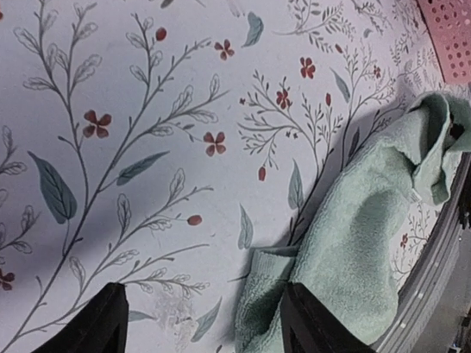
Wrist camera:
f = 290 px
How far is the green towel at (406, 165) from me, looking through this camera in metres? Just the number.
Answer: 0.230
Is the green towel found on the right side of the jaws from the camera's view? Return a boolean.
Answer: True
